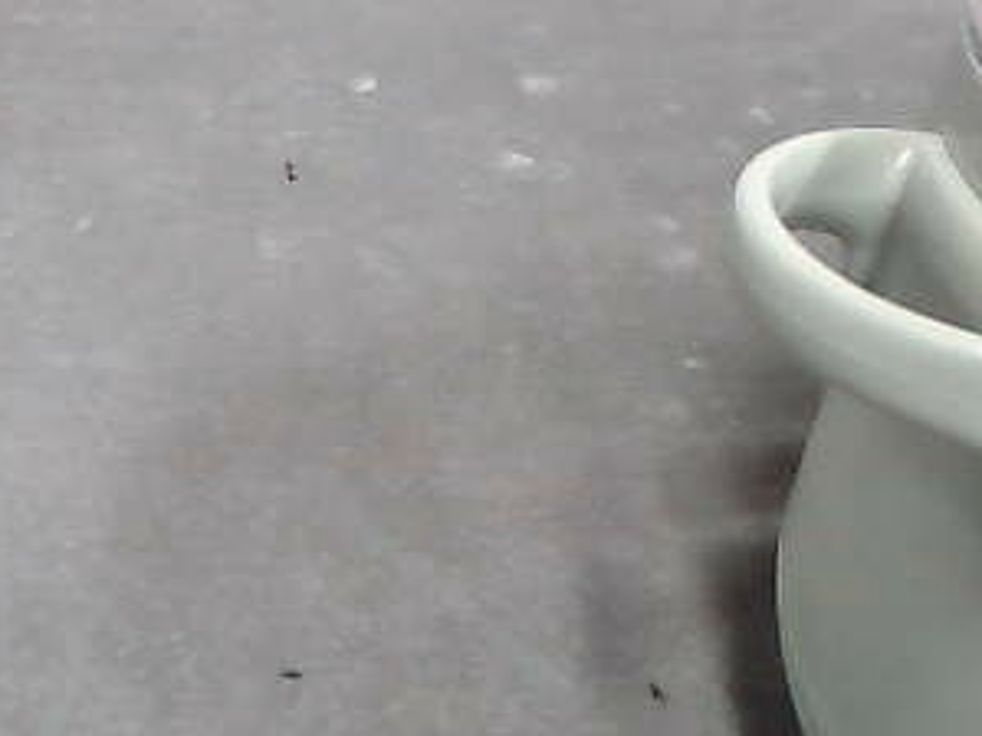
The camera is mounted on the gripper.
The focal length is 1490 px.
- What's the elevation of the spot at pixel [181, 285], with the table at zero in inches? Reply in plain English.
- It's 0.0 inches up.
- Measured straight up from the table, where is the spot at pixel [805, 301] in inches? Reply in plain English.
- It's 4.8 inches up.
